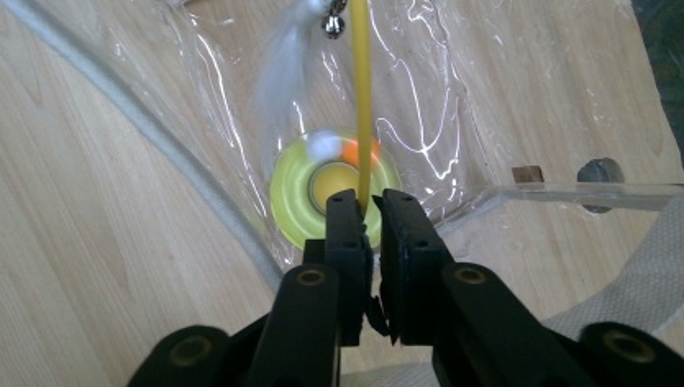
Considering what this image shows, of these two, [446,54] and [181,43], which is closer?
[181,43]

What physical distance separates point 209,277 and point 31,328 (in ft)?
0.415

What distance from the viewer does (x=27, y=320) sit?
0.252 m

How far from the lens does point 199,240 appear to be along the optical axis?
0.876ft

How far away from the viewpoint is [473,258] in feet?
0.999

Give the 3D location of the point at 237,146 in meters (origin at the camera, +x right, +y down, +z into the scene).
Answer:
(-0.079, -0.035, 0.268)

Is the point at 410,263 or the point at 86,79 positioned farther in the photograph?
the point at 86,79

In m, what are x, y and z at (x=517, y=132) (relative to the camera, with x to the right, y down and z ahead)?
(0.149, -0.052, 0.303)

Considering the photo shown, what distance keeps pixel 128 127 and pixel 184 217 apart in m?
0.076

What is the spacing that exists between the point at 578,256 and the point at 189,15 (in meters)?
0.380

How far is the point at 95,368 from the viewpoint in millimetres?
261

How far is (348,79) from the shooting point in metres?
0.277

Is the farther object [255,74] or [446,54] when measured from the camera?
[446,54]

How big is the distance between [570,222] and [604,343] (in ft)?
1.008

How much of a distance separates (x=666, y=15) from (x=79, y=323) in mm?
548

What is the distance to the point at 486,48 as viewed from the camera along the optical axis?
29.4cm

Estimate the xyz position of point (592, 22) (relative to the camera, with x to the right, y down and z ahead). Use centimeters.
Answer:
(21.8, -14.9, 30.7)

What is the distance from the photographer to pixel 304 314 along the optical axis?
61mm

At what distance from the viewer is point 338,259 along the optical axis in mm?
78

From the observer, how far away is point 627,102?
0.318m

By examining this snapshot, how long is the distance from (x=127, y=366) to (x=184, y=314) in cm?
5.7
